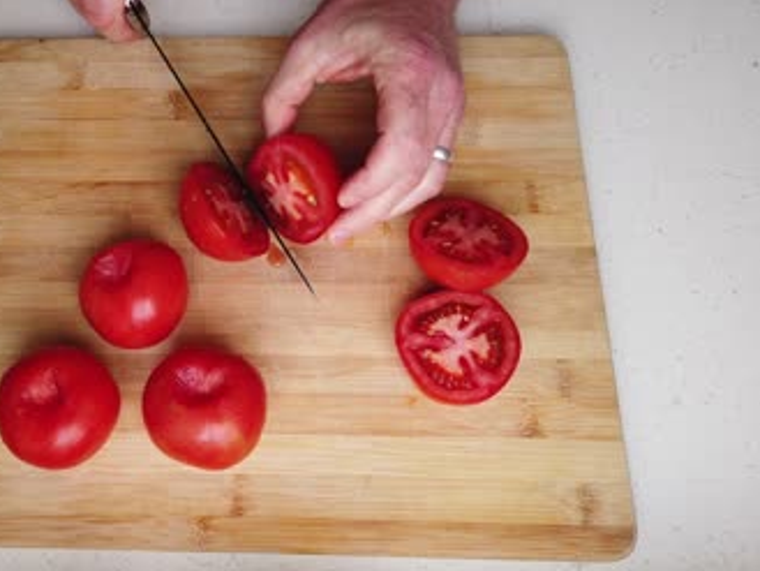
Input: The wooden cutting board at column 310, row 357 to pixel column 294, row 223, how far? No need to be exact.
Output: Estimated: 0.08 m.
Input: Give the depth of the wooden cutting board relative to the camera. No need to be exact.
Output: I'd estimate 0.74 m.
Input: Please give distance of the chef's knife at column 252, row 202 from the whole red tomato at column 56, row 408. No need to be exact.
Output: My estimate is 0.17 m.
